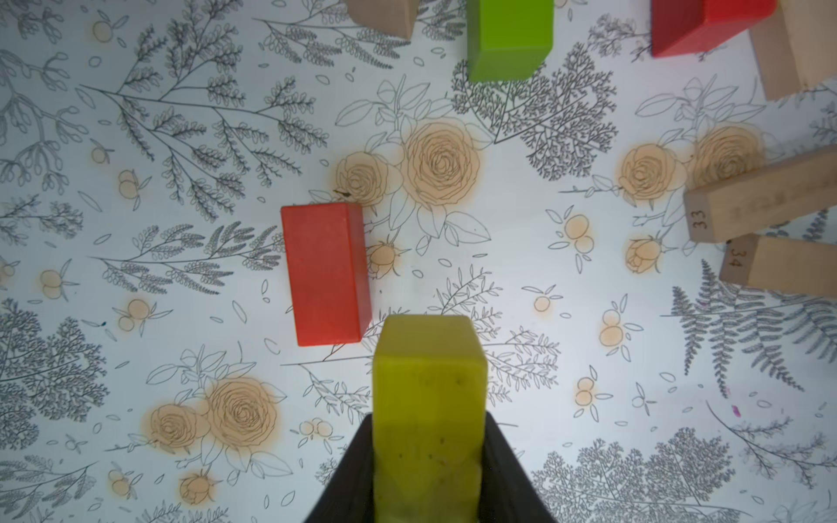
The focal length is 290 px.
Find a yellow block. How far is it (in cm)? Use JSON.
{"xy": [428, 364], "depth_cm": 6.9}
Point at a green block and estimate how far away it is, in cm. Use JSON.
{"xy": [510, 28], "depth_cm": 11.6}
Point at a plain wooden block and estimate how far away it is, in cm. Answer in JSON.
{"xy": [736, 205], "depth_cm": 13.9}
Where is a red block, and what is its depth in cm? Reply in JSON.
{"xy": [324, 229], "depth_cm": 12.6}
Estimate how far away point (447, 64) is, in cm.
14.4
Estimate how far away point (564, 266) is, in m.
0.16
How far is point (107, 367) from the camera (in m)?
0.17
